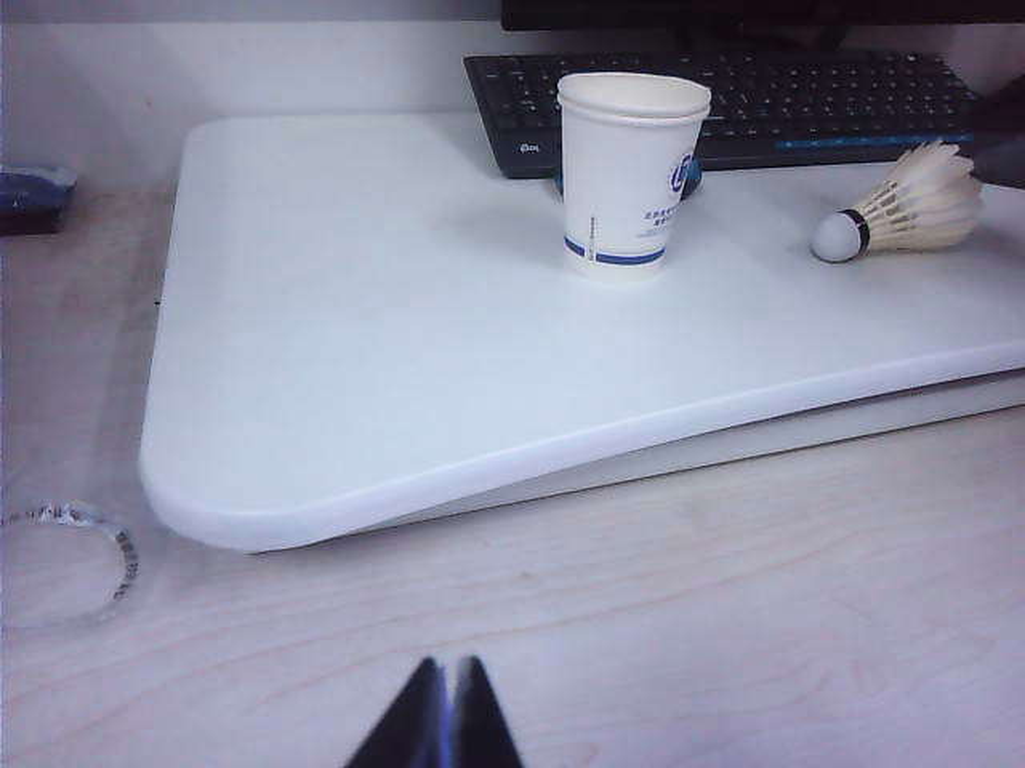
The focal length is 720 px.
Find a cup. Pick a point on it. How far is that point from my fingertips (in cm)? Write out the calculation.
Where the fingertips would meet: pixel (455, 677), depth ~ 9.5 cm
Cup: pixel (631, 124), depth ~ 33.2 cm
Forward = object depth - fingertip depth = 33.2 - 9.5 = 23.7 cm
Right of the fingertips ~ 5.7 cm
Down from the fingertips ~ -15.8 cm
Straight-line distance = sqrt(forward**2 + right**2 + down**2) = sqrt(23.7**2 + 5.7**2 + (-15.8)**2) = 29.0 cm
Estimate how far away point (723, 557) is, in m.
0.311
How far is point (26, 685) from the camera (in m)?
0.247
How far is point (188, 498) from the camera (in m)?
0.244
